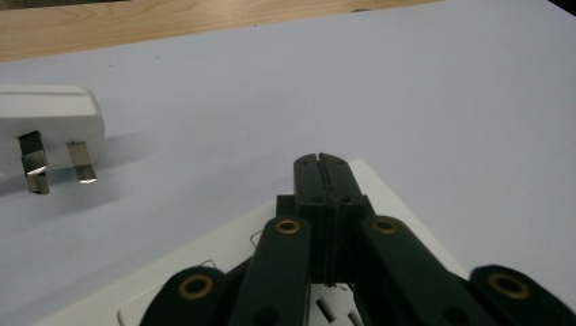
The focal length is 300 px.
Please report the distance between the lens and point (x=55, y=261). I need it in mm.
It's roughly 111 mm from the lens.

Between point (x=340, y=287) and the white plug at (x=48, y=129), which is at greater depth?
The white plug at (x=48, y=129) is farther.

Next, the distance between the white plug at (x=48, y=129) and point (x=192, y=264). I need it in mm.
About 76 mm.

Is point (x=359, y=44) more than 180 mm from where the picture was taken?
yes

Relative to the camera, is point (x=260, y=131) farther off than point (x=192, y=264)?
yes

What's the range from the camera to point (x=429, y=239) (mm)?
Depth: 114 mm.

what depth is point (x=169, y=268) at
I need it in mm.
92 mm, roughly.

